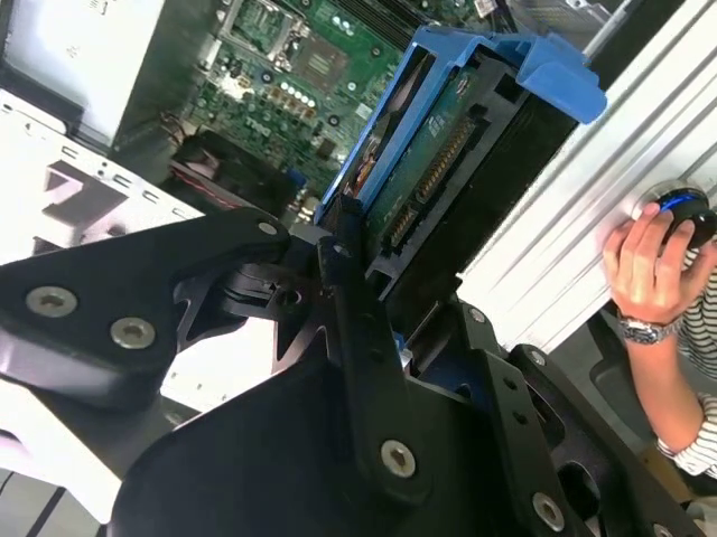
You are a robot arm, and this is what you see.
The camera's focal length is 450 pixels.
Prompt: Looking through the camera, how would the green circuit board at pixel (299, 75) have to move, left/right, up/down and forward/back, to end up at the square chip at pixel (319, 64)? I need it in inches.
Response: right by 0.8 inches, up by 0.3 inches, back by 0.2 inches

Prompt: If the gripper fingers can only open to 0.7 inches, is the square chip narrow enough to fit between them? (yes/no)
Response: no

